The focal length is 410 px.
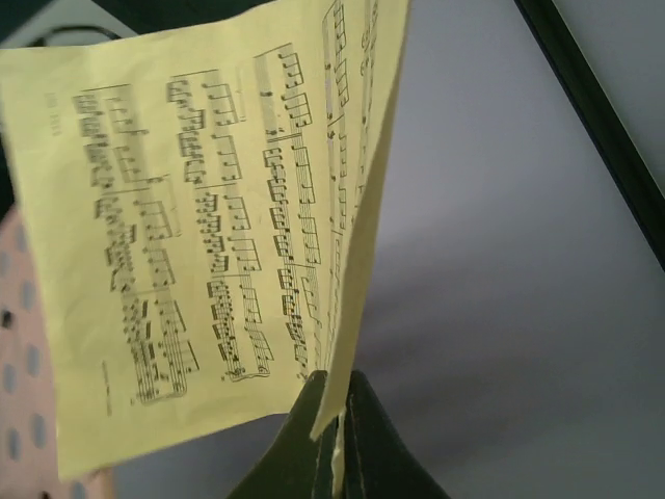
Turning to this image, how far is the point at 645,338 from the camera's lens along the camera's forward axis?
0.459 m

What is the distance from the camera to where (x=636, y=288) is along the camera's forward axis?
0.455 meters

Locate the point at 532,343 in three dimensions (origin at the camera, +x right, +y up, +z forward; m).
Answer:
(0.232, -0.108, 0.462)

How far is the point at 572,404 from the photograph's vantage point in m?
0.462

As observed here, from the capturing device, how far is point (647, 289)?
45.5 cm

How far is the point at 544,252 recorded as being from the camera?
17.80 inches

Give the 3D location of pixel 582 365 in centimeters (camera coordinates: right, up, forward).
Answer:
(29.0, -13.3, 46.1)

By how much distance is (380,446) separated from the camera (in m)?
0.061

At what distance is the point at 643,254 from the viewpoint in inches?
17.72

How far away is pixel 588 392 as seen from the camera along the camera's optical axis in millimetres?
462

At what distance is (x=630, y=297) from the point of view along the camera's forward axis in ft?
1.497
